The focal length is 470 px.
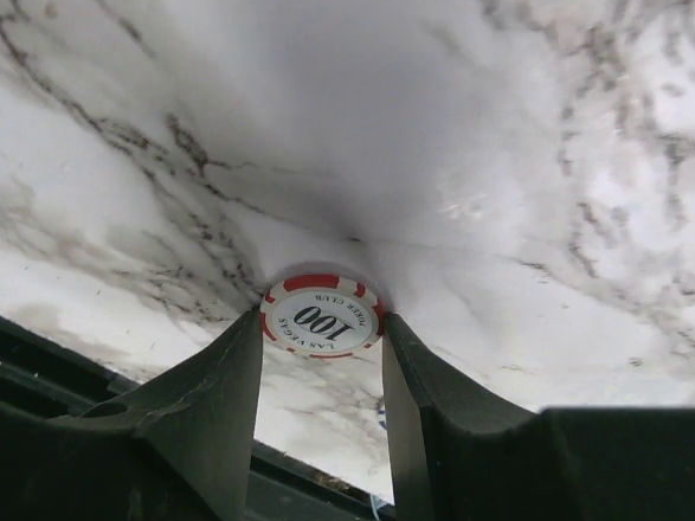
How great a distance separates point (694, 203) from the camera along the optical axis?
0.119 metres

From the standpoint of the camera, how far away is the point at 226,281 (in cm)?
14.0

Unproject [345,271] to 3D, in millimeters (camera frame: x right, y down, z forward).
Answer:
(-1, 3, 137)

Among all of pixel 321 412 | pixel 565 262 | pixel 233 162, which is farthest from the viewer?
pixel 321 412

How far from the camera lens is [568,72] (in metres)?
0.097

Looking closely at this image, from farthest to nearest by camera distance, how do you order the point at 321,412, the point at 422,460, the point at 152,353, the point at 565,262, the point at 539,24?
1. the point at 321,412
2. the point at 152,353
3. the point at 565,262
4. the point at 539,24
5. the point at 422,460

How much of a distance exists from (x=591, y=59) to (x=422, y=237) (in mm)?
56

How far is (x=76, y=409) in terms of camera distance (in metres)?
0.195

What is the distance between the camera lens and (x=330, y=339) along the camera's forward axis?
15.2 cm

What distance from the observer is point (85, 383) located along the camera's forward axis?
0.633ft

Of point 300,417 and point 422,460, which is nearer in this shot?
point 422,460

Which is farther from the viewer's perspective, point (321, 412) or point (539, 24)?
point (321, 412)

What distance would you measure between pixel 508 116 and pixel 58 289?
5.50 inches

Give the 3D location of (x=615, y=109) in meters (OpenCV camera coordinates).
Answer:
(0.059, -0.033, 0.103)

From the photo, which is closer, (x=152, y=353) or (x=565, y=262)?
(x=565, y=262)

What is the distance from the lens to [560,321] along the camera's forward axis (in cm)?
15.1

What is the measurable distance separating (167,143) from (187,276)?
44 mm

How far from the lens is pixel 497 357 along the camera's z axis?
16.4 centimetres

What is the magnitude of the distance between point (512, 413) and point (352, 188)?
0.067m

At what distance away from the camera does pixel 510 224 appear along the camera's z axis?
124mm

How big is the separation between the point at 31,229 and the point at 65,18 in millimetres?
62

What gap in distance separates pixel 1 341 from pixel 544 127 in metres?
0.202

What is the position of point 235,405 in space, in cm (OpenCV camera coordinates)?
(-2.4, 3.1, 9.9)
